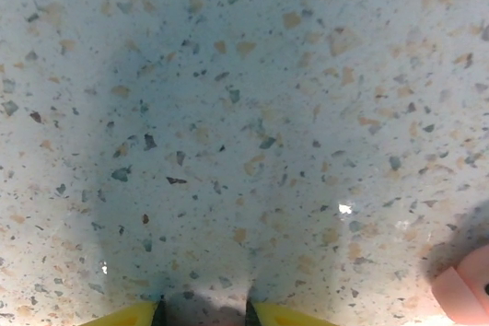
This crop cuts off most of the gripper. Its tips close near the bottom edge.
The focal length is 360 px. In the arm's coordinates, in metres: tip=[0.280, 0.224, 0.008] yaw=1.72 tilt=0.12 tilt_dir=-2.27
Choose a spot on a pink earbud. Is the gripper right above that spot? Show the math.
Pink earbud: pixel (463, 289)
Going straight down, the gripper lands at: (205, 320)
Gap right in the image: about 0.054 m
Gap up in the image: about 0.018 m
Image right, in the arm's axes = (cos(yaw), sin(yaw)) = (cos(1.72), sin(1.72)) = (-0.149, 0.989)
Image up, in the arm's axes = (-sin(yaw), cos(yaw)) = (-0.989, -0.149)
Move = gap right * image right + gap up * image up = 0.054 * (-0.149, 0.989) + 0.018 * (-0.989, -0.149) = (-0.026, 0.051) m
Goal = tip + move = (0.280, 0.224) + (-0.026, 0.051) = (0.254, 0.275) m
Length of the move = sqrt((-0.026)^2 + 0.051^2) = 0.057 m
Lined up (within 0.02 m)? 0.057 >= 0.02, so no
